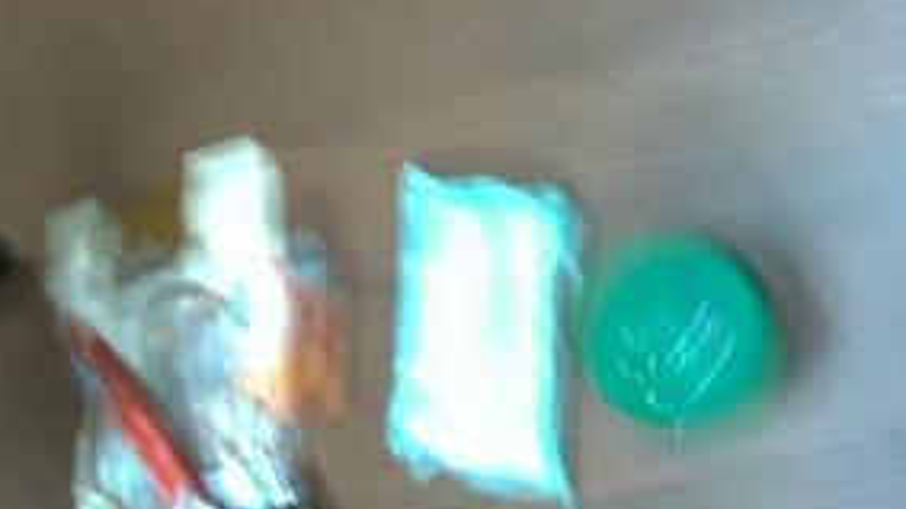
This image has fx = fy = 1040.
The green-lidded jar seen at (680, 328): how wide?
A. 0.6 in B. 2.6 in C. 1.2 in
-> B
